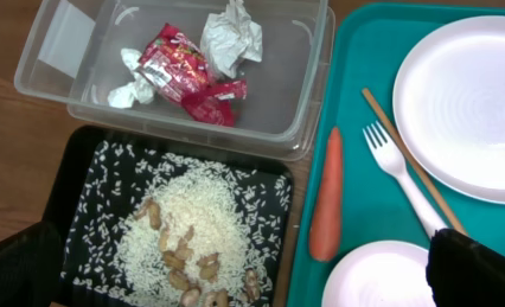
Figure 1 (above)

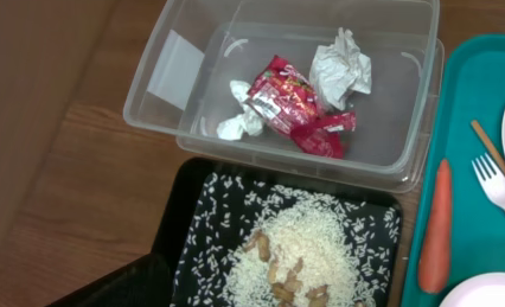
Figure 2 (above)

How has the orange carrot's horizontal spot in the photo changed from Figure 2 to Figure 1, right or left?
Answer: Left
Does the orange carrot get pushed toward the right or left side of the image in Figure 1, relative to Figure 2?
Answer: Left
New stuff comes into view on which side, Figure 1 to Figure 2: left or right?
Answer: Left
